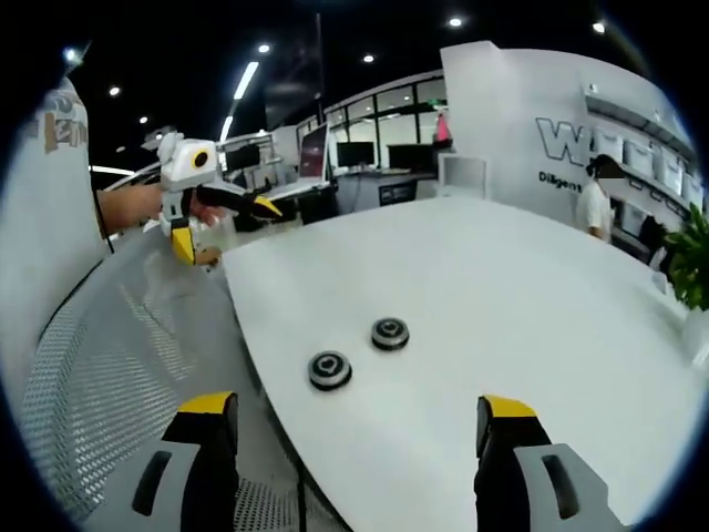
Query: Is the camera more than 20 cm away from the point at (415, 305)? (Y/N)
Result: Y
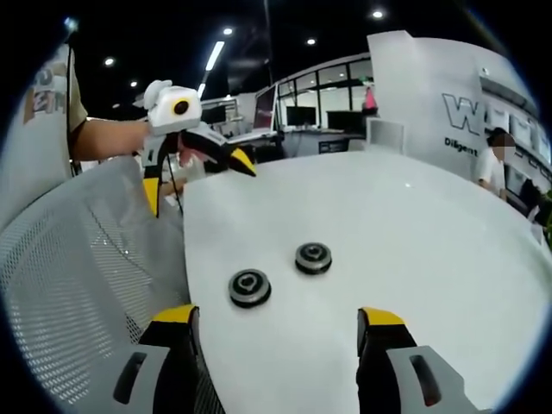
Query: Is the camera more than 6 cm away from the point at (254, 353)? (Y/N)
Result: Y
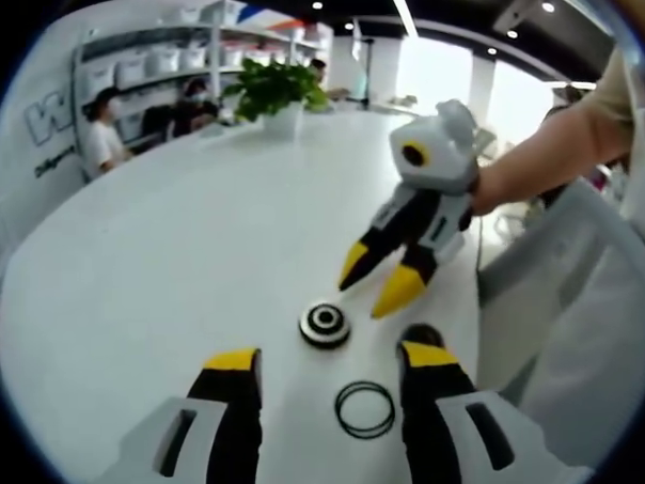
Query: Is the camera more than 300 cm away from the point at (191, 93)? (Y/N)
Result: N
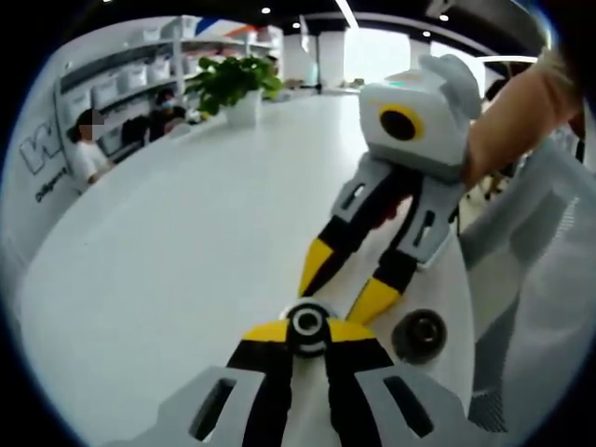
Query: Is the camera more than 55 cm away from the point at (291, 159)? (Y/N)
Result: N
